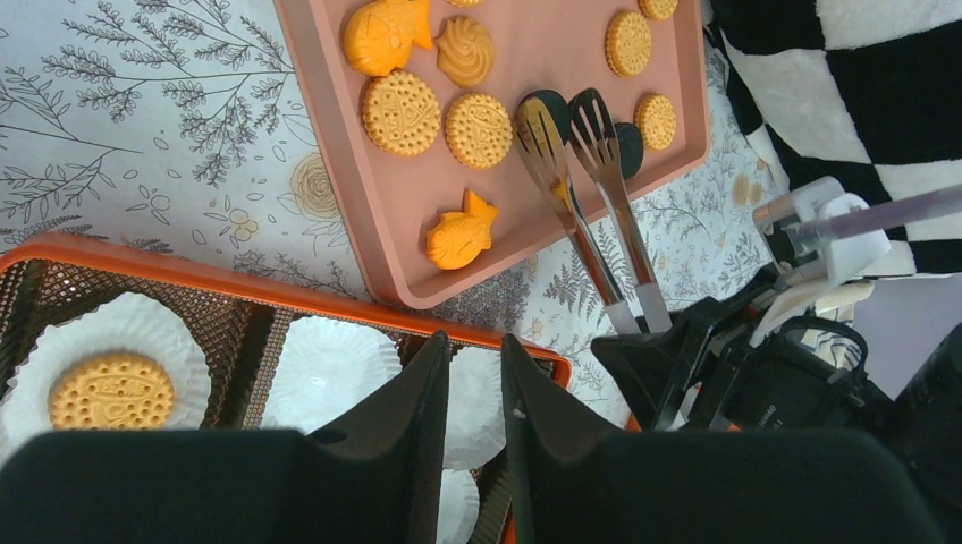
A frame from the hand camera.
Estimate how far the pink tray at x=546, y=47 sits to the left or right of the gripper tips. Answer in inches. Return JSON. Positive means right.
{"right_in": 1.8}

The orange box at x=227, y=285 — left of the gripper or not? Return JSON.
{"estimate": true}

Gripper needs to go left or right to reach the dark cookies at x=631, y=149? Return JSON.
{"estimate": "right"}

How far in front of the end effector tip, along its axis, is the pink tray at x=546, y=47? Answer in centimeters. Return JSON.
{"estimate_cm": 27.1}

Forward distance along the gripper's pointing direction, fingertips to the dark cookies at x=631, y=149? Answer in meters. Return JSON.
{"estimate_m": 0.257}

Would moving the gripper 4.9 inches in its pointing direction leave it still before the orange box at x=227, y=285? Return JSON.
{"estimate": false}

